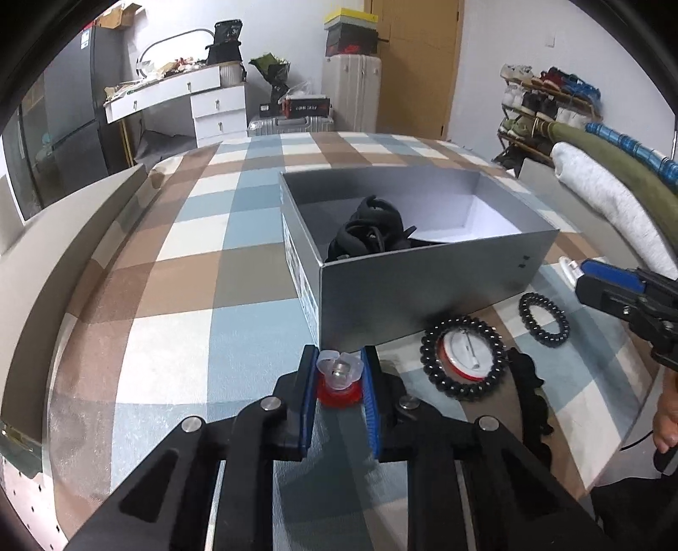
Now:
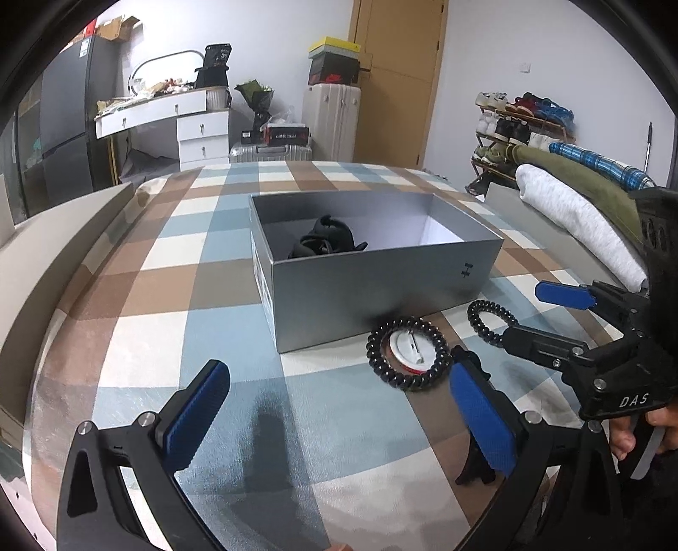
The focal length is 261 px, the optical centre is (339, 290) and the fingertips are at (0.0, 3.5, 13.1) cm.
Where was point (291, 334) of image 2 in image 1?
[338, 338]
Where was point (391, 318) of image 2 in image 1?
[445, 317]
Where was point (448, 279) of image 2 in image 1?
[505, 273]
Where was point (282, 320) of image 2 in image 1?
[328, 324]
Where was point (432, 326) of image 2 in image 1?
[488, 326]
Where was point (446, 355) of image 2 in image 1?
[503, 360]
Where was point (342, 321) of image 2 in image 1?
[393, 321]
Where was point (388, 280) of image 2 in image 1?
[446, 276]
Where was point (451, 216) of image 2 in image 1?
[499, 197]
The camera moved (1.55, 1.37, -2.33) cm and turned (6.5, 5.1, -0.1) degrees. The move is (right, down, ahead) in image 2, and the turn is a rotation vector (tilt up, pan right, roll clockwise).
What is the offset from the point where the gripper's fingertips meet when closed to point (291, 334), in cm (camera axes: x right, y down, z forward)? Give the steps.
In image 1: (338, 338)
Lens distortion: small
Corrected for the turn = (338, 338) rotated by (-6.5, -5.1, 0.1) degrees = (314, 370)
Disparity in y = 370 - 334 = 36 px
Pixels from centre = 370 - 290 = 80 px
Depth = (focal length × move down - pixels from centre × move ahead) / disparity = (261 × 1.37 - 80 × (-2.33)) / 36 = (357.57 - (-186.4)) / 36 = 543.97 / 36 = 15.1 cm
Right of the camera = (x - centre x) × depth / focal length = (291 - 339) × 15.1 / 261 = -2.8 cm
Down from the camera = (y - centre y) × depth / focal length = (334 - 290) × 15.1 / 261 = 2.5 cm
Offset = (right, down, depth) - fingertips = (-2.8, 2.5, 15.1) - (0.0, 3.5, 13.1) = (-2.8, -1.0, 2.0) cm
Is that point where the fingertips would close? no
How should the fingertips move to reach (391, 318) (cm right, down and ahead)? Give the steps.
In image 1: (445, 317)
Lens distortion: too large to triangulate
Depth by eye ≈ 17.5 cm
Right of the camera = (x - centre x) × depth / focal length = (391 - 339) × 17.5 / 261 = 3.5 cm
Down from the camera = (y - centre y) × depth / focal length = (318 - 290) × 17.5 / 261 = 1.9 cm
Offset = (right, down, depth) - fingertips = (3.5, 1.9, 17.5) - (0.0, 3.5, 13.1) = (3.5, -1.6, 4.4) cm
Is that point where the fingertips would close? no
